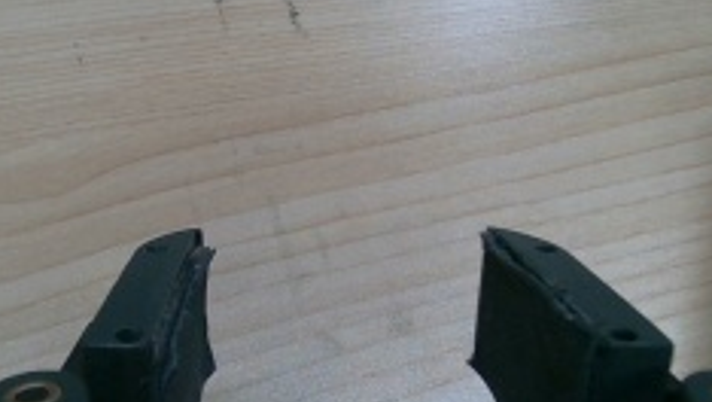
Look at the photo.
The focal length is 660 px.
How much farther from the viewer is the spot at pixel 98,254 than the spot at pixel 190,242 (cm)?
5.4 centimetres
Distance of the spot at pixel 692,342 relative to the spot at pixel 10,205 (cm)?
16.2 centimetres
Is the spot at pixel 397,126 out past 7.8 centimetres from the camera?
Yes
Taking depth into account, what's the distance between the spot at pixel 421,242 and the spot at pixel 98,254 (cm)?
7.6 centimetres
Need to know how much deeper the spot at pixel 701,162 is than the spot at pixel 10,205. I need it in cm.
3.5 centimetres
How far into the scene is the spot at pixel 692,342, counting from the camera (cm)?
15.6 centimetres
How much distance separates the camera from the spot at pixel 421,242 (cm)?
16.1 centimetres
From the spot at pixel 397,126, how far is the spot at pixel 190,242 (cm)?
9.7 centimetres
